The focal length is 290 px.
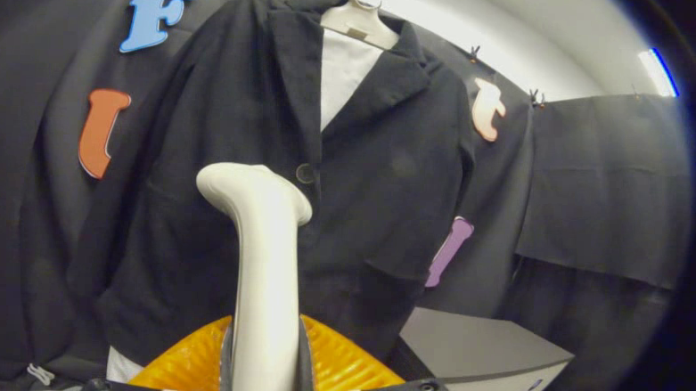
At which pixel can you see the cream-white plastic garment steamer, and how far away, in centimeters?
[263, 297], 11.6 centimeters

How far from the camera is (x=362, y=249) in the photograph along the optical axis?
1.044 ft

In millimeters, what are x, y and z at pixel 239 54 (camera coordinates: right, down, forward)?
(-118, -199, 298)

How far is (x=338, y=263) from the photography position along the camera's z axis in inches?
12.06

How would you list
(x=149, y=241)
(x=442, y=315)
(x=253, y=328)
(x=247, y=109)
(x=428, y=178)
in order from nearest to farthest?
1. (x=253, y=328)
2. (x=149, y=241)
3. (x=247, y=109)
4. (x=428, y=178)
5. (x=442, y=315)

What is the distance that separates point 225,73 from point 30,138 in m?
0.73

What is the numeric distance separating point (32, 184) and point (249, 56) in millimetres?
810

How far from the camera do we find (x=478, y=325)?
57.8cm

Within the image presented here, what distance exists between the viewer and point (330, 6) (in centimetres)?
36.9

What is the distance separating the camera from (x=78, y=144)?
0.56 meters

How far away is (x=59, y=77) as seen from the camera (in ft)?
1.51

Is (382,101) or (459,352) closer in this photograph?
(382,101)

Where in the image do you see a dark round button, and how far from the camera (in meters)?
(306, 173), 0.301 meters

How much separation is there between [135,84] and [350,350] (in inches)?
35.82

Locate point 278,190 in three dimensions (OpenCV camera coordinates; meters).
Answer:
(-0.039, -0.004, 0.160)

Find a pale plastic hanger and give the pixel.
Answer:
[356, 20]

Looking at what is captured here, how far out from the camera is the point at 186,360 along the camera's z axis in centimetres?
7.7

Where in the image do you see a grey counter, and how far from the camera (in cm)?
[476, 359], 36.4 cm

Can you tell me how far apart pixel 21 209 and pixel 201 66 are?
79.7cm

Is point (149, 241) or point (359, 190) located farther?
point (359, 190)

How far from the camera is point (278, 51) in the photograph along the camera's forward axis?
0.30 metres
